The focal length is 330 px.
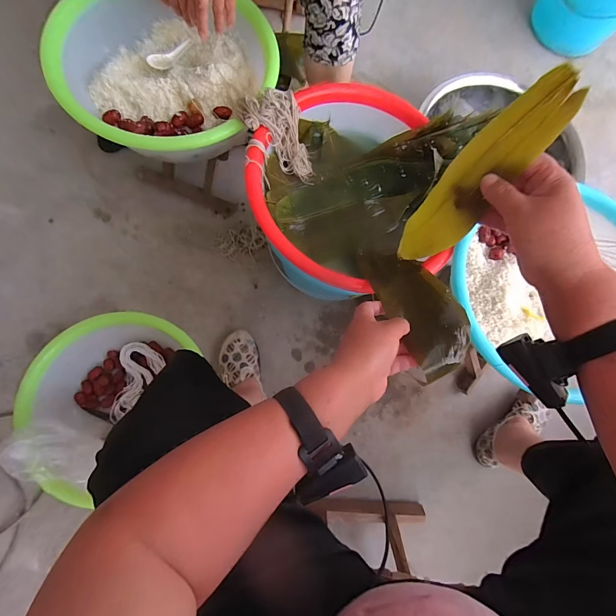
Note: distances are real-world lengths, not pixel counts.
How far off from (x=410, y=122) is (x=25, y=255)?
3.222ft

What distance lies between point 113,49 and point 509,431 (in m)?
1.16

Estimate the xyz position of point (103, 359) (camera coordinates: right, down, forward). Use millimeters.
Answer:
(-491, 122, 780)

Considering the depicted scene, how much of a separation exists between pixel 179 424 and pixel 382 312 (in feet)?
0.99

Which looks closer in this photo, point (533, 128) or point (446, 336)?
point (533, 128)

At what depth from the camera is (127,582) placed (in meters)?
0.19

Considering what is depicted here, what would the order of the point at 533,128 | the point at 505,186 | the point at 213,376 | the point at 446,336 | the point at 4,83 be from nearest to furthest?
the point at 533,128
the point at 505,186
the point at 446,336
the point at 213,376
the point at 4,83

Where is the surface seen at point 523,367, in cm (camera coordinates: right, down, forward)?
(20.8, 5.8, 31.5)

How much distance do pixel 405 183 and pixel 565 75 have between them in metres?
0.36

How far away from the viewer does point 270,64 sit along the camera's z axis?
0.58 metres

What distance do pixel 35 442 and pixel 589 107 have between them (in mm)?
1766

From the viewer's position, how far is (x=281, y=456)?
0.28 metres

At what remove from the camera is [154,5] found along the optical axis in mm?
683

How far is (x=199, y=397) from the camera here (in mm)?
473

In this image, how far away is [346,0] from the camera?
1.743ft

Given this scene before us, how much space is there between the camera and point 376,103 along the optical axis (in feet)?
1.95

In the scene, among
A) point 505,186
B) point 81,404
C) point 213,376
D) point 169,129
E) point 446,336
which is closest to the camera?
point 505,186

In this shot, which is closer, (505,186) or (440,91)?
(505,186)

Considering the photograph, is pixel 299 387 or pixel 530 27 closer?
pixel 299 387

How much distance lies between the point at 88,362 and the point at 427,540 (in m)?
0.87

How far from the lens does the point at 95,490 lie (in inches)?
12.39

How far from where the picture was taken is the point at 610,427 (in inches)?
10.81

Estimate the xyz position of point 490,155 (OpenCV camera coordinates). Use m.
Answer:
(0.176, -0.147, 0.315)
